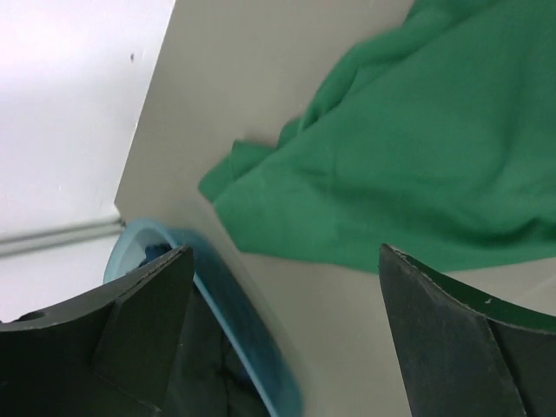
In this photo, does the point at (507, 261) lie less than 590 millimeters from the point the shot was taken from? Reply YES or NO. YES
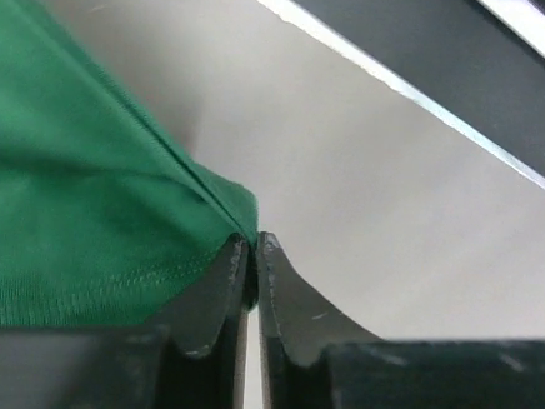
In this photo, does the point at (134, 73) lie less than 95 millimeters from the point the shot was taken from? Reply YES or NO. NO
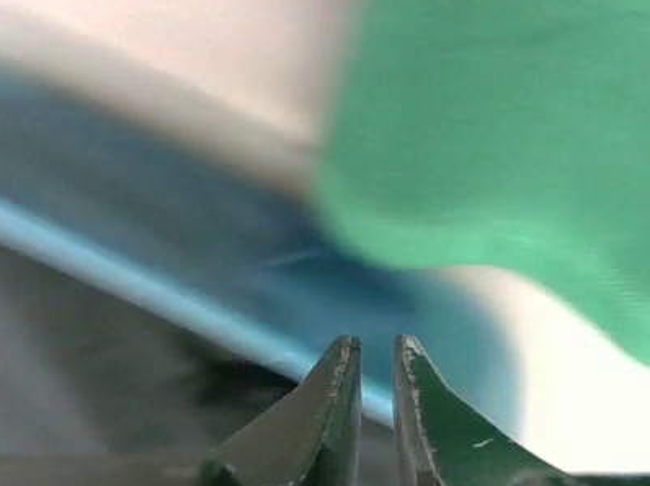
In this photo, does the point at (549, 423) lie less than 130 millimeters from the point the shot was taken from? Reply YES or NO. NO
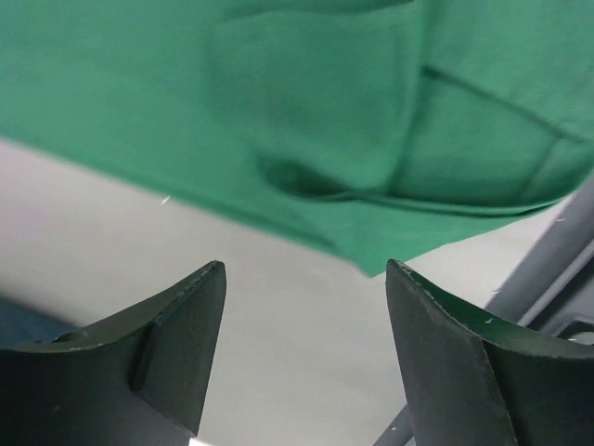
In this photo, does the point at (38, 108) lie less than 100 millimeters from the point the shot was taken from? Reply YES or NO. NO
